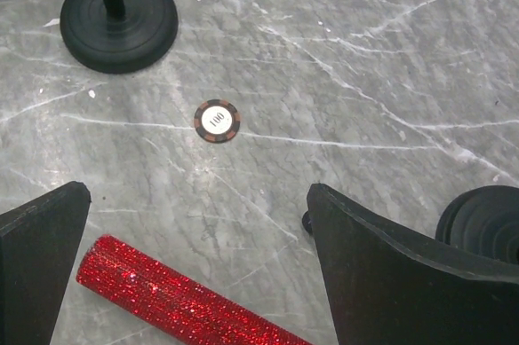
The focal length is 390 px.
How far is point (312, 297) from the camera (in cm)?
29.2
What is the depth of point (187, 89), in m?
0.35
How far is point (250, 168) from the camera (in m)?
0.32
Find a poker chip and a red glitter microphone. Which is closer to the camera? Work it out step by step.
Poker chip: at (217, 115), depth ≈ 33.7 cm
Red glitter microphone: at (206, 320), depth ≈ 25.2 cm
Comparison: 25.2 < 33.7
Closer: red glitter microphone
